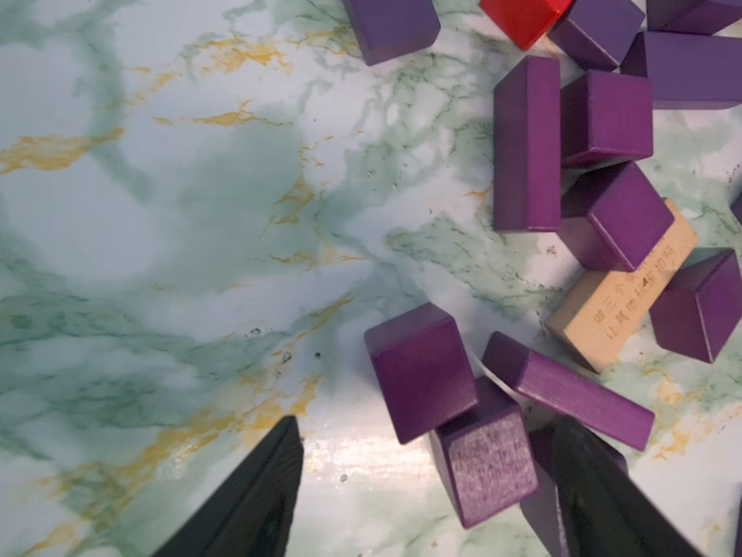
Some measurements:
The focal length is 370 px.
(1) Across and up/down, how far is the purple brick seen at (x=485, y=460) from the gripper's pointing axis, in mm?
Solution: right by 21 and down by 31
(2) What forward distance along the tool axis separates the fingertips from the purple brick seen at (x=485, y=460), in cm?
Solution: 1.3
